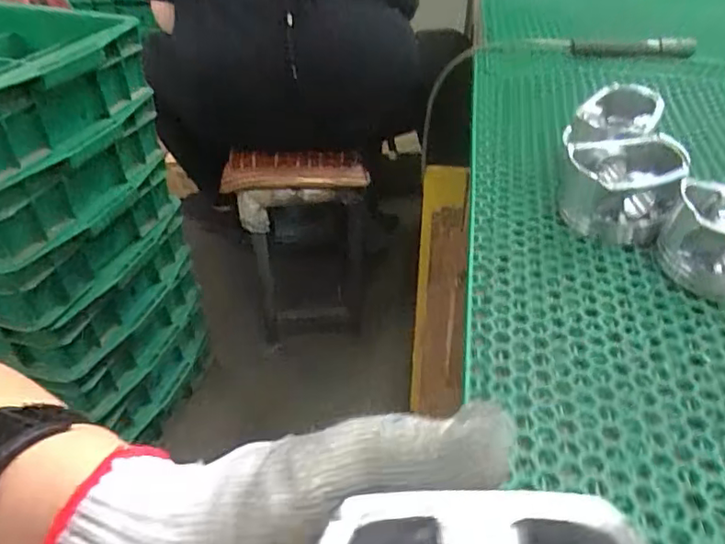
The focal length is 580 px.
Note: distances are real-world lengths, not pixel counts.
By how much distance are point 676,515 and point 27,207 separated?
2.224 feet

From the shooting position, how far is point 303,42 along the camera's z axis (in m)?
1.215

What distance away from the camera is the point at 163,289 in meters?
0.941

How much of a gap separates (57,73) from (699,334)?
627 millimetres

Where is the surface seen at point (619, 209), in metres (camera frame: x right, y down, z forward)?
(0.169, -0.041, 0.368)

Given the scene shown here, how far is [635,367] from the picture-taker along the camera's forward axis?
298mm

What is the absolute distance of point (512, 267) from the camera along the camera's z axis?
361mm

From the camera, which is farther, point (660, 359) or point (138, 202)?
point (138, 202)

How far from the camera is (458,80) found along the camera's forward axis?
72.8 cm

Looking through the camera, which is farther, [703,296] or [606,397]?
[703,296]

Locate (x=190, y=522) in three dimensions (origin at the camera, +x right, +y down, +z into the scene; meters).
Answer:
(-0.042, 0.062, 0.146)

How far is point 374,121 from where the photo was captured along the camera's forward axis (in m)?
1.615

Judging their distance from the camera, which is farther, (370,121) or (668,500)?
(370,121)

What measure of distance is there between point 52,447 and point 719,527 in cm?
26.0

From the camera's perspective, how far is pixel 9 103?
0.622m

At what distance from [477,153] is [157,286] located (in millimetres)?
610

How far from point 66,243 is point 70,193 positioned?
6.1 cm

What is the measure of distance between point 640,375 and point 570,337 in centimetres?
4.1

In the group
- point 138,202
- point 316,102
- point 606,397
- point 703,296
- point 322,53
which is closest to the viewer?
point 606,397

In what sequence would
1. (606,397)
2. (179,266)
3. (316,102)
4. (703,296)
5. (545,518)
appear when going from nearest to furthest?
(545,518), (606,397), (703,296), (179,266), (316,102)

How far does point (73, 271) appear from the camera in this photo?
0.753 metres

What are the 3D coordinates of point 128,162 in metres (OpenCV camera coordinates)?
(-0.312, -0.147, 0.799)

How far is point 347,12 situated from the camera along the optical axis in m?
1.116
